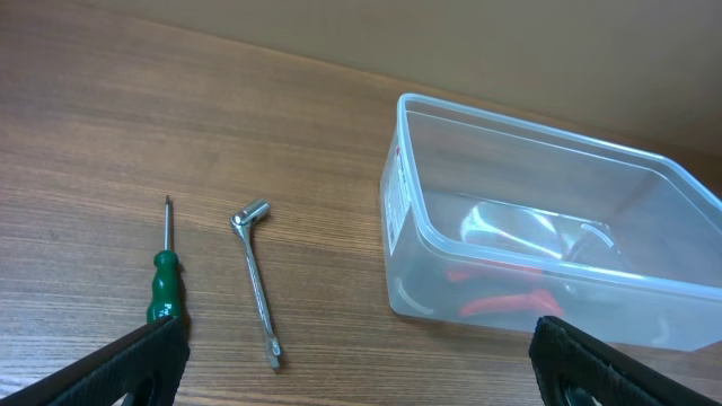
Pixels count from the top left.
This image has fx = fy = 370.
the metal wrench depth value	0.301 meters
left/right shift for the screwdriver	left by 0.119 meters
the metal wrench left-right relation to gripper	left
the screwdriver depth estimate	0.221 meters
